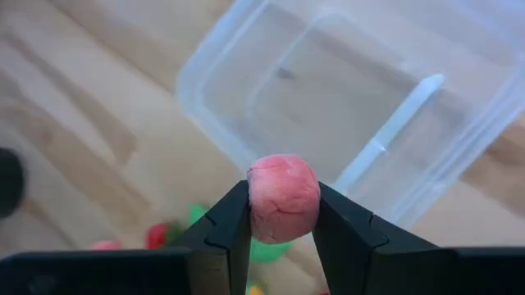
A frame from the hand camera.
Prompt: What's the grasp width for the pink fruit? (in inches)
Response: 0.9 inches

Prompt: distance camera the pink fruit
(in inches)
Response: 3.3 inches

